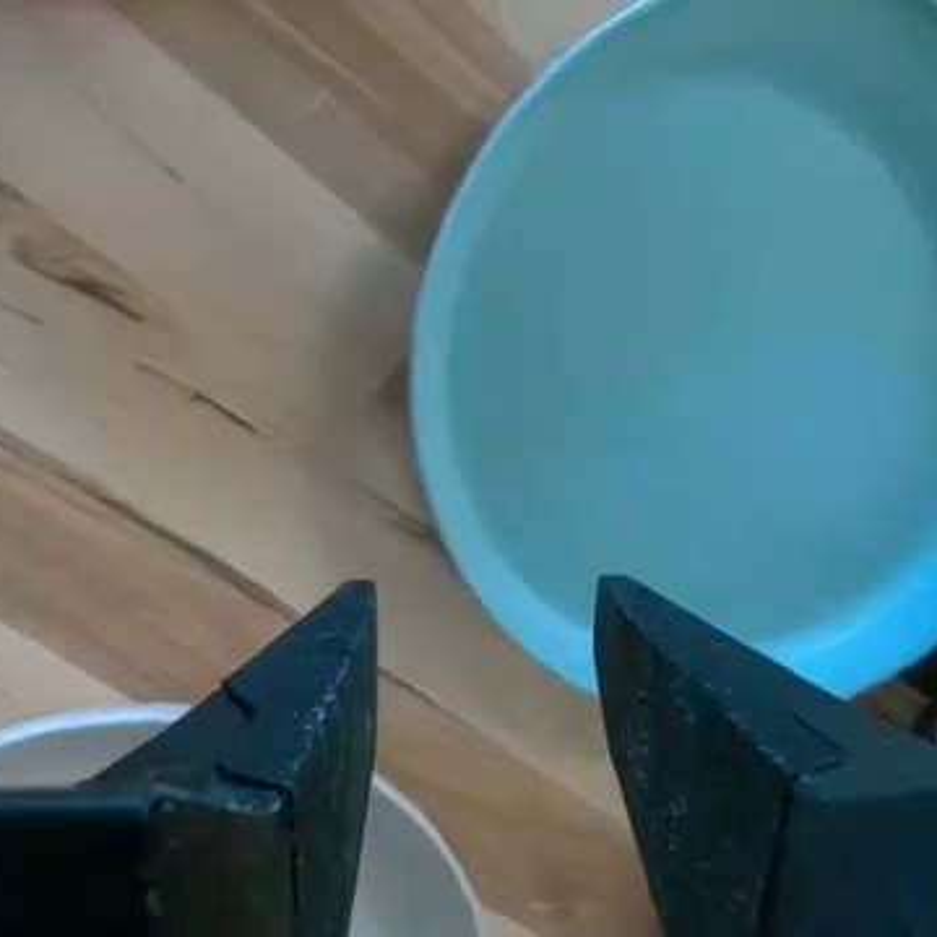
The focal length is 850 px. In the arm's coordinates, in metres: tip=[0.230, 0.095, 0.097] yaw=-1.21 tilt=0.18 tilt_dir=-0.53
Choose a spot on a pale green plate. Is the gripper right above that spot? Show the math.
Pale green plate: at (763, 339)
Where the gripper would land: (394, 437)
Gap right in the image: about 0.102 m
Gap up in the image: about 0.024 m
Image right, in the arm's axes = (cos(yaw), sin(yaw)) = (cos(-1.21), sin(-1.21)) = (0.353, -0.936)
Image up, in the arm's axes = (-sin(yaw), cos(yaw)) = (0.936, 0.353)
Move = gap right * image right + gap up * image up = 0.102 * (0.353, -0.936) + 0.024 * (0.936, 0.353) = (0.058, -0.087) m
Target = tip + move = (0.230, 0.095) + (0.058, -0.087) = (0.288, 0.008) m
Distance to move = sqrt(0.058^2 + (-0.087)^2) = 0.105 m
Lined up (within 0.02 m)? 0.105 >= 0.02, so no
